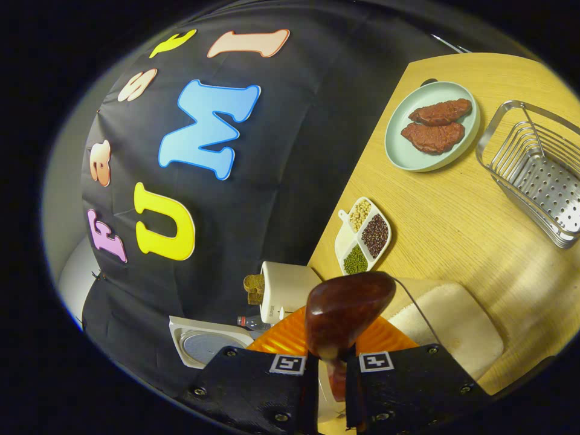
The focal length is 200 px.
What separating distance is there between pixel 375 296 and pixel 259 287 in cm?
41.2

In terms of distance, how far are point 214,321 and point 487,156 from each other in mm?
1144

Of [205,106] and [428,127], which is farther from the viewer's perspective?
[205,106]

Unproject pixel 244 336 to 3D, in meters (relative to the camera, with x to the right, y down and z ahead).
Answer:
(-0.126, 0.316, 0.378)

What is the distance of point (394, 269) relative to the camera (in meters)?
0.272

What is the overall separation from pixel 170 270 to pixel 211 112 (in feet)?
2.466

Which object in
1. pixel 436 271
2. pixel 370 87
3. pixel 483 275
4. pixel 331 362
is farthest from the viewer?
pixel 370 87

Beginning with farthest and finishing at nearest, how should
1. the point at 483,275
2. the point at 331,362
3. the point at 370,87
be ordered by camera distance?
the point at 370,87 → the point at 483,275 → the point at 331,362

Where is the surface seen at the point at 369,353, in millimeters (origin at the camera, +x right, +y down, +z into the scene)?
(32, 70, 62)

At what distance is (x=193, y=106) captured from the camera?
19.41 inches

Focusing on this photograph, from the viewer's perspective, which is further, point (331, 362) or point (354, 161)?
point (354, 161)

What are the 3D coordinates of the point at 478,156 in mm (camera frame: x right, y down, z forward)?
(227, -92, 145)

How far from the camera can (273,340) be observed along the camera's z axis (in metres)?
0.086

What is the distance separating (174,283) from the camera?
30.44 inches

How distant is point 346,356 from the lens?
71mm

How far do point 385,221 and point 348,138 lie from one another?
14.29 inches

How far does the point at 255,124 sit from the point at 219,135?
124 mm

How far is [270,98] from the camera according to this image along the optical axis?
1.586ft

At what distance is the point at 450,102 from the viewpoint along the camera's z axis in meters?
0.163

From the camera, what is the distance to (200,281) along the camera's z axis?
0.771 metres

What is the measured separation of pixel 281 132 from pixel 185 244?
0.567 meters

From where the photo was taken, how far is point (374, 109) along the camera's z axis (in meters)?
0.465

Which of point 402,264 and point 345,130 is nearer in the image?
point 402,264
